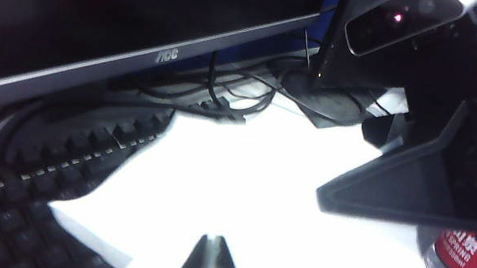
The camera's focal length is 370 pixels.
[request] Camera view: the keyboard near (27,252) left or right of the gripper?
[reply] left
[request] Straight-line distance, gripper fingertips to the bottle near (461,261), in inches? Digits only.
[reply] 12.2
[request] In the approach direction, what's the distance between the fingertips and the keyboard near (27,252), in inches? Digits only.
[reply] 3.6
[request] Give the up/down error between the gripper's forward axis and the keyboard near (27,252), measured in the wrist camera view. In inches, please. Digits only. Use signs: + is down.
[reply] 4.8
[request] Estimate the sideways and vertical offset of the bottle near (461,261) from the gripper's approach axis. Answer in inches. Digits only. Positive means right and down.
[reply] [7.5, 7.9]
